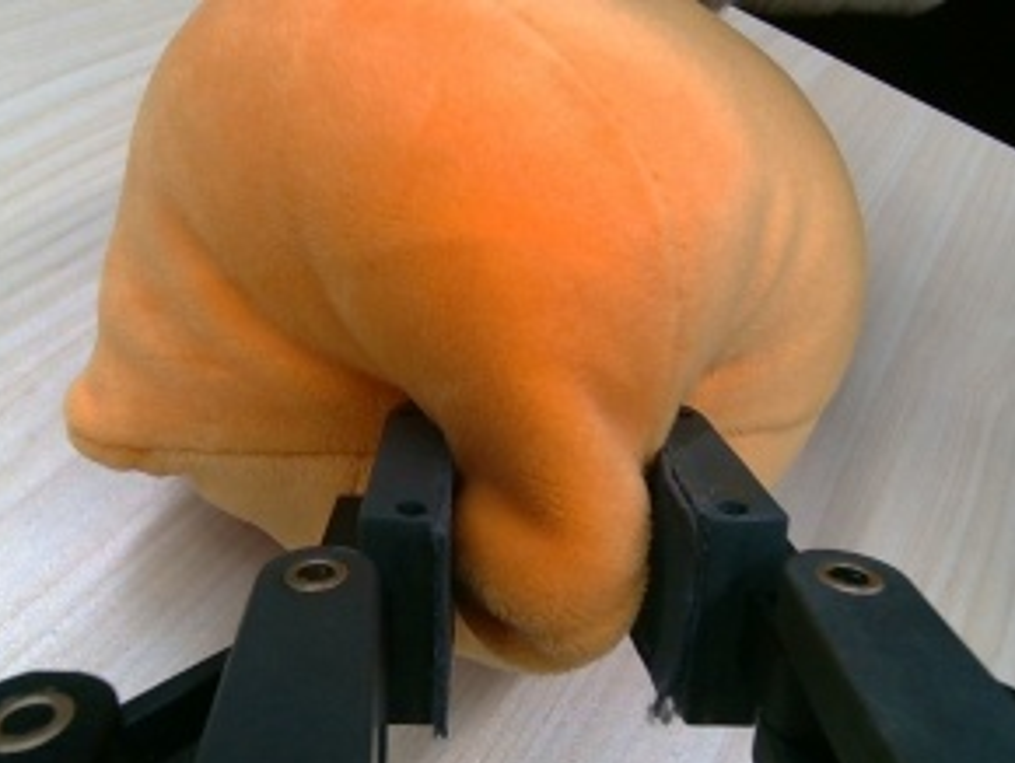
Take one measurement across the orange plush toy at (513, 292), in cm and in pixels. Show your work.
True span ≈ 11.0 cm
Endpoints: (144, 99), (802, 443)
Span in the image = sqrt((802 - 144)^2 + (443 - 99)^2) = 742 px
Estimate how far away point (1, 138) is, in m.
0.22
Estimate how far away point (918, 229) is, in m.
0.29
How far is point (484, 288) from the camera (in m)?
0.08
